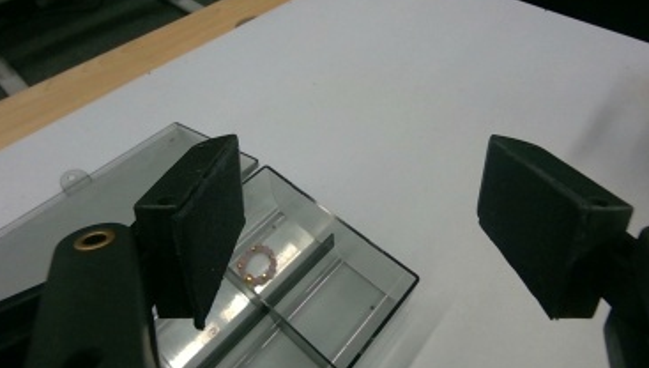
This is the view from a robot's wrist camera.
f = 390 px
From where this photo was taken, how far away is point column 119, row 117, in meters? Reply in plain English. In camera coordinates, point column 119, row 117 has a depth of 0.351 m.
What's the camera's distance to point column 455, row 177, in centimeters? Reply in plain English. The camera is separated from point column 455, row 177 by 30.9 cm.
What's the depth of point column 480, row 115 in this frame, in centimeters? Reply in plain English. Seen from the camera, point column 480, row 115 lies at a depth of 35.5 cm.
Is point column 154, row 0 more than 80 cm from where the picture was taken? yes
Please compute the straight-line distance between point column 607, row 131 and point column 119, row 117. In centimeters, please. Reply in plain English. The distance from point column 607, row 131 to point column 119, row 117 is 44.5 cm.
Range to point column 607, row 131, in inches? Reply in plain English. Point column 607, row 131 is at a depth of 13.4 in.
